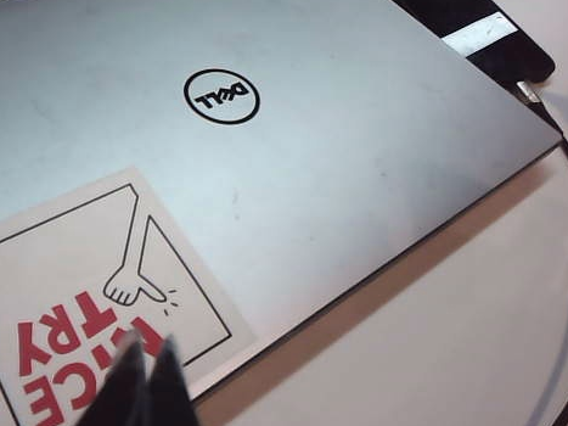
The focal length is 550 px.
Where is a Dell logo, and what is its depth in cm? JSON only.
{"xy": [219, 95], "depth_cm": 28.7}
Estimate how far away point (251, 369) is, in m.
0.216
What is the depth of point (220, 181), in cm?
25.0
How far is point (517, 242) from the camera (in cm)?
28.1
